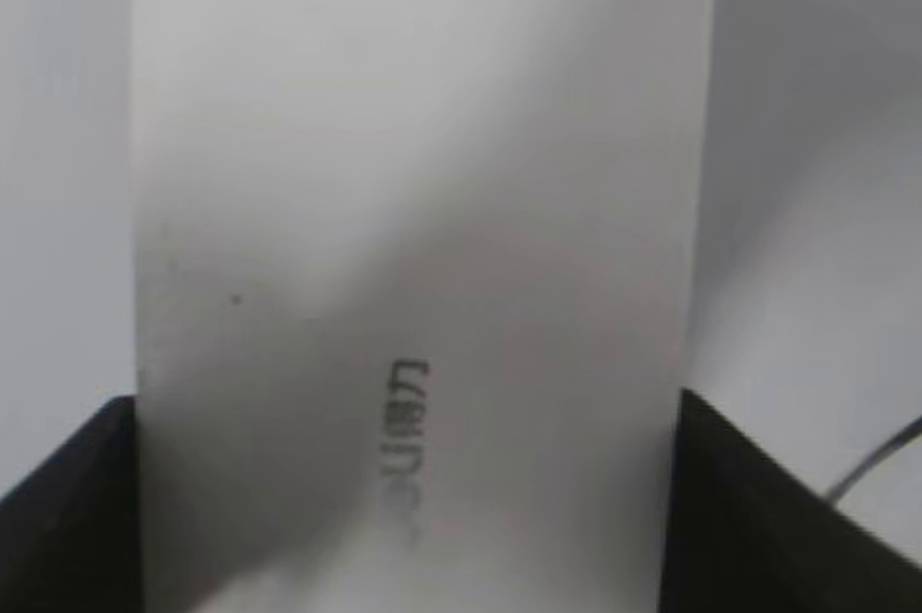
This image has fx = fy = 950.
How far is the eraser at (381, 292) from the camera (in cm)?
10.5
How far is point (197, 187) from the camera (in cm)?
10.2
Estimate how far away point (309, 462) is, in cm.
10.4
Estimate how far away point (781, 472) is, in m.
0.096
